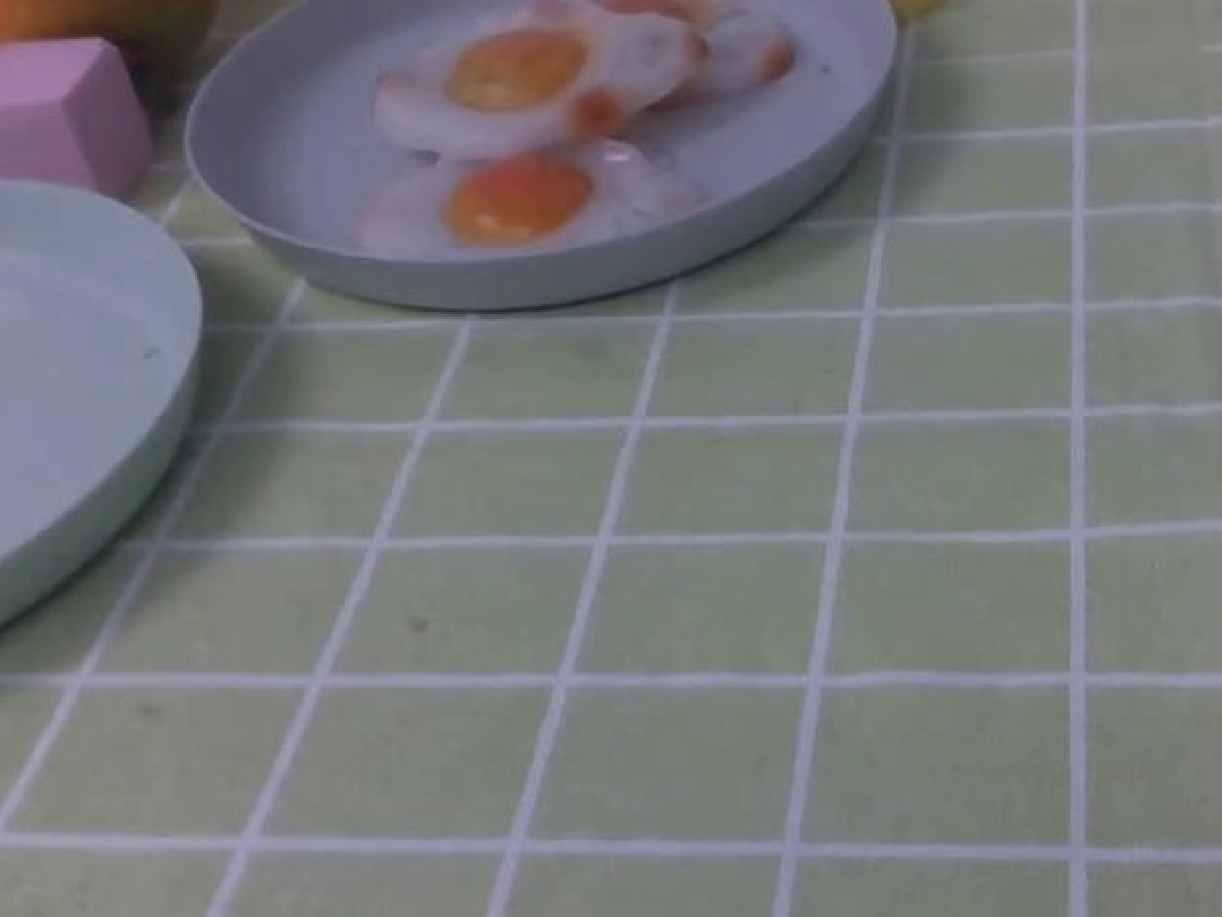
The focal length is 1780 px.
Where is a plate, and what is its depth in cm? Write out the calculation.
Position in the image: (290, 158)
Opposite edges: (192, 163), (891, 67)
Span in the image = √((891 − 192)² + (163 − 67)²) = 706 px
Actual span ≈ 18.3 cm
Depth = focal length × actual span / span in the image = 1780 × 18.3 / 706 = 46.1 cm
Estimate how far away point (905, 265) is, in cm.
42.4
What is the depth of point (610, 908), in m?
0.296
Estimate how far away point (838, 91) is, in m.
0.477
